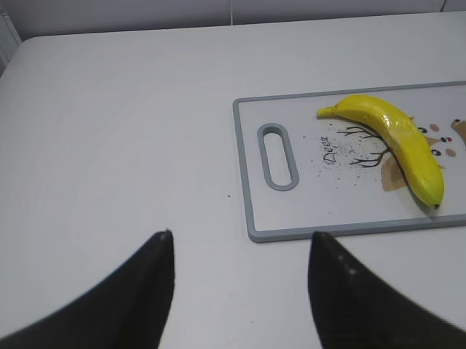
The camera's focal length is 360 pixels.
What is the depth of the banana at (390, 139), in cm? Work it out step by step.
Real span ≈ 16.1 cm
Endpoints: (341, 99), (443, 182)
Apparent span = √((443 - 341)² + (182 - 99)²) = 132 px
Distance from the camera = focal length · real span / apparent span = 360 · 16.1 / 132 = 43.9 cm
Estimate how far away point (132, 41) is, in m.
0.63
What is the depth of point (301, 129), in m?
0.47
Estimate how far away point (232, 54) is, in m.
0.60
